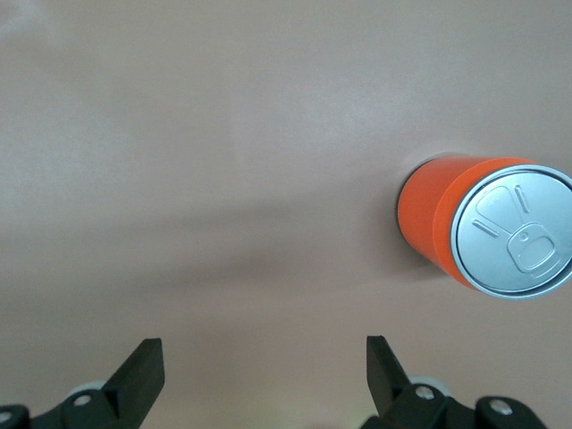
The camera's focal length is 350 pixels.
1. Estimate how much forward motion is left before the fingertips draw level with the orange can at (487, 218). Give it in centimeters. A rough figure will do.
25 centimeters
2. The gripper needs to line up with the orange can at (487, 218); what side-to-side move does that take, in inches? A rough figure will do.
10 inches right
